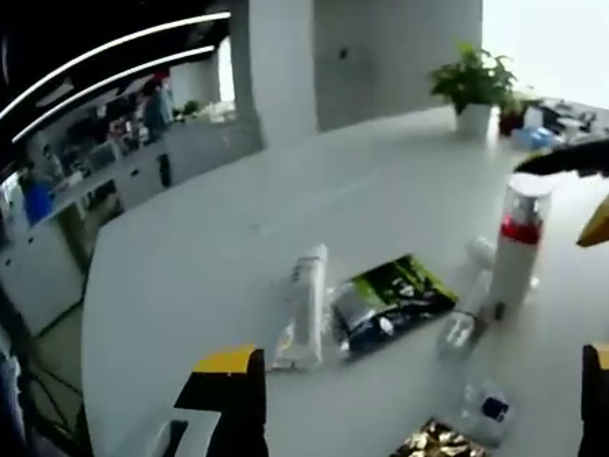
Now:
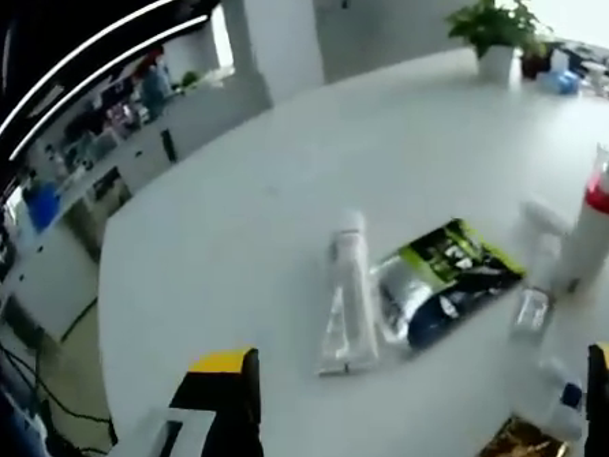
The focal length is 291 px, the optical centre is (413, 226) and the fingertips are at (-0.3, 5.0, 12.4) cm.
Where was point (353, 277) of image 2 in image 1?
[309, 294]
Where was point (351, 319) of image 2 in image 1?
[303, 328]
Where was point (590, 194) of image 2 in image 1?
[505, 227]
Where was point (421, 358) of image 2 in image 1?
[358, 364]
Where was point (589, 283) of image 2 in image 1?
[514, 311]
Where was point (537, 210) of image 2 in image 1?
[479, 249]
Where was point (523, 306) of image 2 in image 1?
[454, 327]
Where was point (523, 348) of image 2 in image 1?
[451, 363]
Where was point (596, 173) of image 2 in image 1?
[508, 208]
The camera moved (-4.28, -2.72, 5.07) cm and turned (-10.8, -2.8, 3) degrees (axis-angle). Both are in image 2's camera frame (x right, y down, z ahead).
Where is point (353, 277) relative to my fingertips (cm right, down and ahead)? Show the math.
Match in image 1: (309, 294)
Lens distortion: too large to triangulate
Depth by eye ≈ 28.1 cm
Right of the camera = (x - centre x) × depth / focal length = (353 - 413) × 28.1 / 291 = -5.8 cm
Down from the camera = (y - centre y) × depth / focal length = (277 - 226) × 28.1 / 291 = 4.9 cm
From the fingertips = (right, down, depth) - fingertips = (-5.8, 4.9, 28.1) - (-0.3, 5.0, 12.4) = (-5.5, -0.1, 15.7) cm
Between the fingers? no
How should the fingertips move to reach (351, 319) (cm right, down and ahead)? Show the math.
Match in image 1: (303, 328)
Lens distortion: too large to triangulate
Depth by eye ≈ 25.1 cm
Right of the camera ≈ -5.6 cm
Down from the camera ≈ 8.5 cm
From the fingertips = (right, down, depth) - fingertips = (-5.6, 8.5, 25.1) - (-0.3, 5.0, 12.4) = (-5.3, 3.5, 12.7) cm
Between the fingers? no
